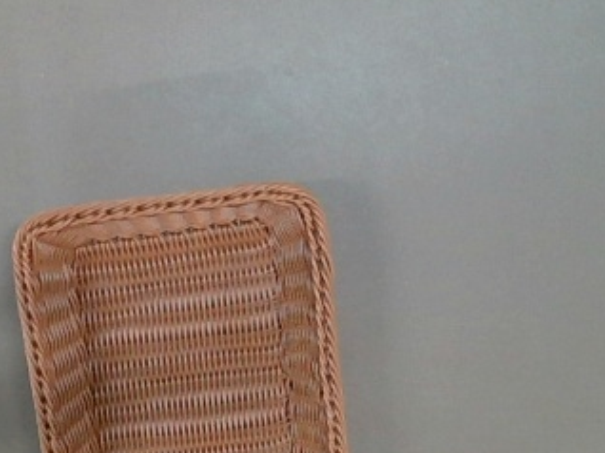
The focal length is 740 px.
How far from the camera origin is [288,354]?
0.627m

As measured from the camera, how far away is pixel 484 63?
0.633 m

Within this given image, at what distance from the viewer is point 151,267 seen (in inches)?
24.16

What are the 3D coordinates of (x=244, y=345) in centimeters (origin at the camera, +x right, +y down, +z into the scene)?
(-5.1, 10.2, 62.9)

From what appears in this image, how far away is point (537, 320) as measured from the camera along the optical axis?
66.1cm

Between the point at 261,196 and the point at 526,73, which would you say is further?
the point at 526,73

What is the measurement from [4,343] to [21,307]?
0.076 m

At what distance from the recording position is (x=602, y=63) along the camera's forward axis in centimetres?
64.5

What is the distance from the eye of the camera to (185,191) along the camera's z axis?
2.012 feet

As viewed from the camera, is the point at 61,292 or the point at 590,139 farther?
the point at 590,139

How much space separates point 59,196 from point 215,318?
0.168 m

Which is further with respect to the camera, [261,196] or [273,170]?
[273,170]

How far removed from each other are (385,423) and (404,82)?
0.292 meters

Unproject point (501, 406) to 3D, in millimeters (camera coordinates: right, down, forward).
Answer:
(171, 158, 665)

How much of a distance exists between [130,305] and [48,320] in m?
0.073

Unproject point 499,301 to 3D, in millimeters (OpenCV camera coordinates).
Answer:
(165, 65, 656)

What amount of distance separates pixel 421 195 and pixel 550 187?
10.8 cm

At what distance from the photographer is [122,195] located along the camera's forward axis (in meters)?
0.608

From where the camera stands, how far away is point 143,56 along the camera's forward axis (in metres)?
0.599

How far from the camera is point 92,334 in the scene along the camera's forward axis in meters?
0.613

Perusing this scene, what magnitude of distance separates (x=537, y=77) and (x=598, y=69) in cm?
5.0
